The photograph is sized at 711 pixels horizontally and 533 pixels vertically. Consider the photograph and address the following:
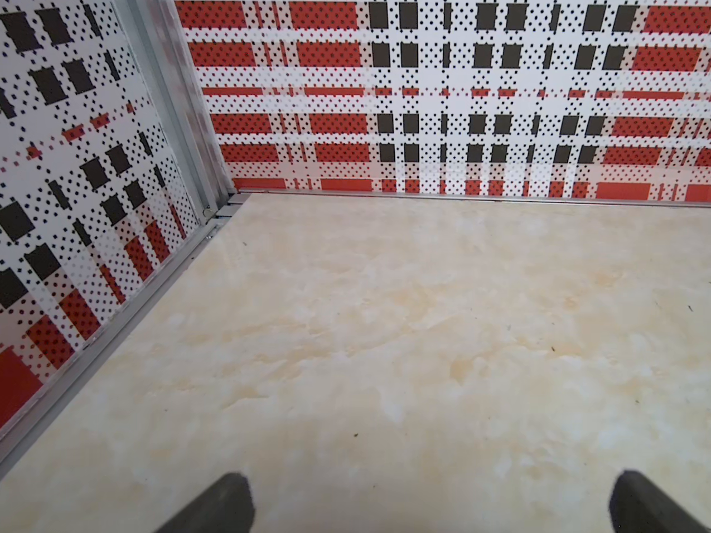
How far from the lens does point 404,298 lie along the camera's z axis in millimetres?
310

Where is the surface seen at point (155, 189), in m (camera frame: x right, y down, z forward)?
(-0.212, -0.078, 0.467)

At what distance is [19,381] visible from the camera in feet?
1.116

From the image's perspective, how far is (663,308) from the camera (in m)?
0.259

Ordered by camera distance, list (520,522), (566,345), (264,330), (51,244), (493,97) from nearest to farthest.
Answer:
(520,522) → (566,345) → (264,330) → (51,244) → (493,97)

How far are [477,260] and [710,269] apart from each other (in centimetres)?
21.4

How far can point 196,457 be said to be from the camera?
9.03 inches

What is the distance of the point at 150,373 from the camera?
286 millimetres

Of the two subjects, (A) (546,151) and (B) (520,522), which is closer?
(B) (520,522)

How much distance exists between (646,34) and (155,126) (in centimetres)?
52.9

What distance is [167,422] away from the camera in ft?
0.826

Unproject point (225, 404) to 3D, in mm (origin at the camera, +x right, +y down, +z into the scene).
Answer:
(-79, 82, 256)

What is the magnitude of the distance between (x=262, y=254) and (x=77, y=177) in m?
0.161

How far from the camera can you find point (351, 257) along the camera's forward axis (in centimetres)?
36.5

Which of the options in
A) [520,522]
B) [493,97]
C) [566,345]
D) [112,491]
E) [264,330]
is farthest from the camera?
[493,97]

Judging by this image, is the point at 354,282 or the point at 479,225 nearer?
the point at 354,282

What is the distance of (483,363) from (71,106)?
0.394 meters

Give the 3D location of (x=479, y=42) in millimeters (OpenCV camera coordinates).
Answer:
(133, -222, 387)

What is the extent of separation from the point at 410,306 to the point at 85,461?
21.4 cm

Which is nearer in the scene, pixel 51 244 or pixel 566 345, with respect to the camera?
pixel 566 345

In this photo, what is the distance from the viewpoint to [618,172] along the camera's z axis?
42.7cm

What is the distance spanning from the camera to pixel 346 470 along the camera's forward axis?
20.7 cm

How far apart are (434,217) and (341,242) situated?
4.10 inches
